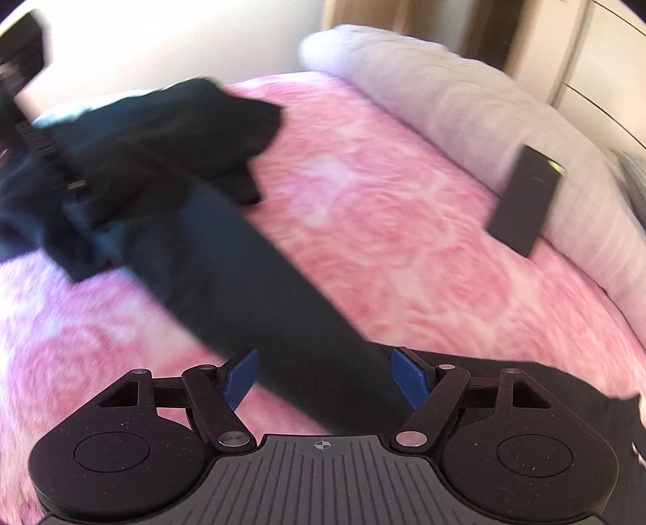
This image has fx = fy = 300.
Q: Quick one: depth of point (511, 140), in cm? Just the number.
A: 33.5
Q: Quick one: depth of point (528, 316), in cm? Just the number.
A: 26.9
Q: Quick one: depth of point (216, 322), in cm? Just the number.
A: 20.0
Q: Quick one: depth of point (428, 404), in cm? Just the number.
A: 7.0
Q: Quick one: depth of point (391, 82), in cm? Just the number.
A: 43.8
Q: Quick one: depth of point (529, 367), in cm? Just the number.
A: 19.7
